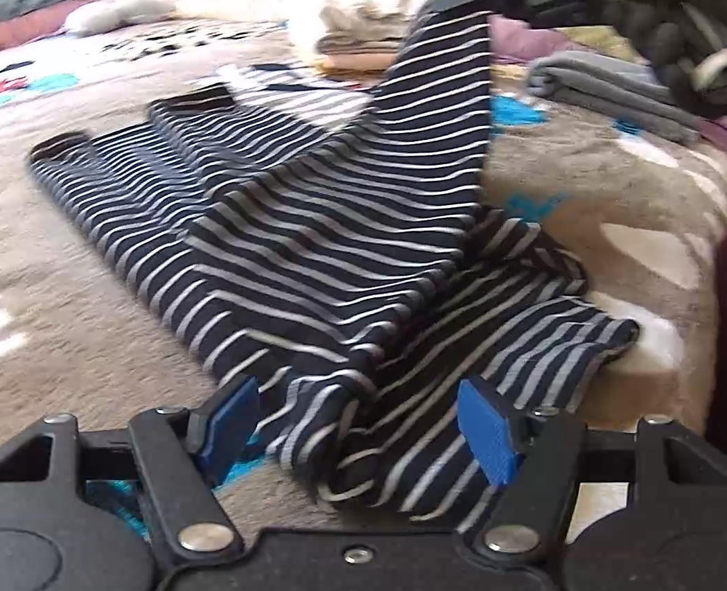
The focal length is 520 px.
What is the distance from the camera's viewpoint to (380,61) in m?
0.60

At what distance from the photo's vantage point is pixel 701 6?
208mm

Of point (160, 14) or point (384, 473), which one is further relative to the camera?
point (160, 14)

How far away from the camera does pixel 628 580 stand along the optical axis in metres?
0.05

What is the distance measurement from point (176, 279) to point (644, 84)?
0.60 metres

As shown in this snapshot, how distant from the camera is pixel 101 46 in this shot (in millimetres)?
761

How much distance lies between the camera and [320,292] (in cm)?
23.4

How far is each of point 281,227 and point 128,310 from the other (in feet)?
0.28

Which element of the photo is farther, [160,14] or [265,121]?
[160,14]

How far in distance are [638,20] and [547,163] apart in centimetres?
17.5

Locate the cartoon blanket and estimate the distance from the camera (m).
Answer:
(12, 265), 0.240 m

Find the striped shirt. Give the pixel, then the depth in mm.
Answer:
(317,237), 260 mm

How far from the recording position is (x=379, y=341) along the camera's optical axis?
0.677 ft

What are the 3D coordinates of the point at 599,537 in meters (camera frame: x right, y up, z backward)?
(0.031, -0.033, -0.059)

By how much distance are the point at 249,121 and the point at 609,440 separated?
36.8 cm

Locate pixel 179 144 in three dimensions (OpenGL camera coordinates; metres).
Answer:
(-0.132, 0.107, -0.341)

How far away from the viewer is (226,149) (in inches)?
13.49

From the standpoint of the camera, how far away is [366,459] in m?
0.16
